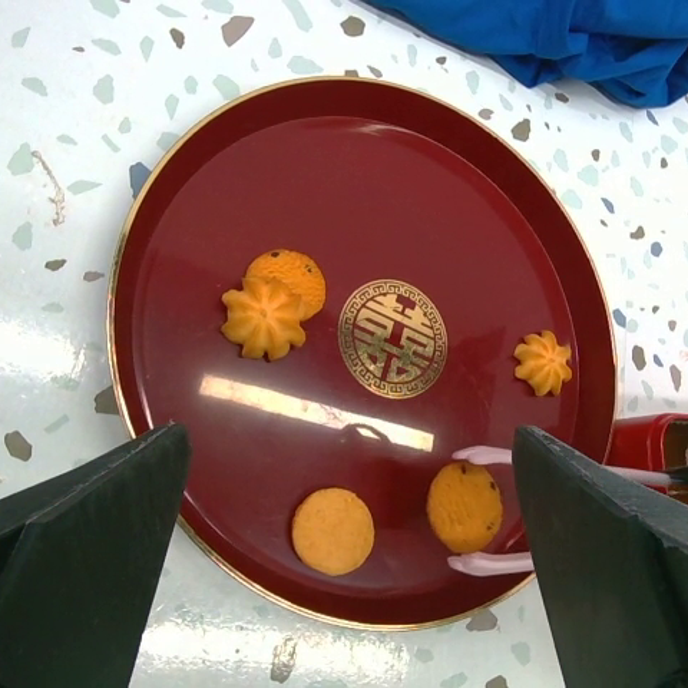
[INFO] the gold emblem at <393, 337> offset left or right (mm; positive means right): 17
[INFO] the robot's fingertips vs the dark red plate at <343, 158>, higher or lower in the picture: lower
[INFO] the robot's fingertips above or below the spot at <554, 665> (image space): above
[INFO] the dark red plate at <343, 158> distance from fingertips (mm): 232
